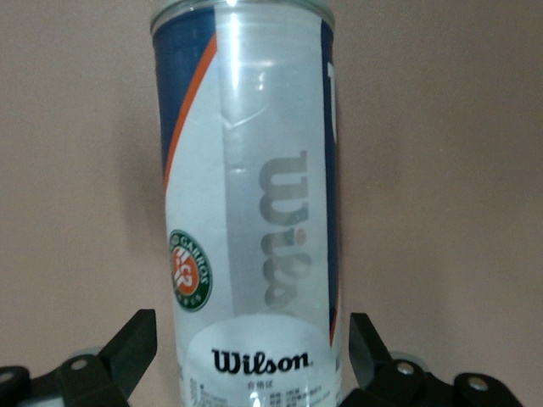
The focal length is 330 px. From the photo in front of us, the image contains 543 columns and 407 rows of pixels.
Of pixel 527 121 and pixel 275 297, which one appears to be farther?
pixel 527 121

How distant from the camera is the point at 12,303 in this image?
19.1 centimetres

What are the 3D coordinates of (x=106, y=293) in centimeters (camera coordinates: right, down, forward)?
(-9.8, 5.0, 19.0)

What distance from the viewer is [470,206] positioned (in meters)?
0.183

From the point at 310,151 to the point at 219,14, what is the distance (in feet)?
0.175

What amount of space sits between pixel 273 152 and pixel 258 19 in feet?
0.142

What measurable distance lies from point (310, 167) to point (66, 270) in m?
0.159

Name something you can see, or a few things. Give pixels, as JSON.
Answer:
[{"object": "clear Wilson ball can", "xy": [247, 195]}]

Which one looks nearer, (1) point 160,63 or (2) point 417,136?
(1) point 160,63

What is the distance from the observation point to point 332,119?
0.415 feet

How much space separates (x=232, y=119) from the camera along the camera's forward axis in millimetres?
109

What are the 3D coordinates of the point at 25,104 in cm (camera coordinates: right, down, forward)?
(-13.6, -5.6, 17.8)

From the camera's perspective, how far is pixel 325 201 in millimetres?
122

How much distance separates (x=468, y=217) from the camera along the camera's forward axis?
18.4 cm

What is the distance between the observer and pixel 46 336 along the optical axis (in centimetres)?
19.3

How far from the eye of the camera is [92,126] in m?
0.179

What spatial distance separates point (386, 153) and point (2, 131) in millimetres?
212
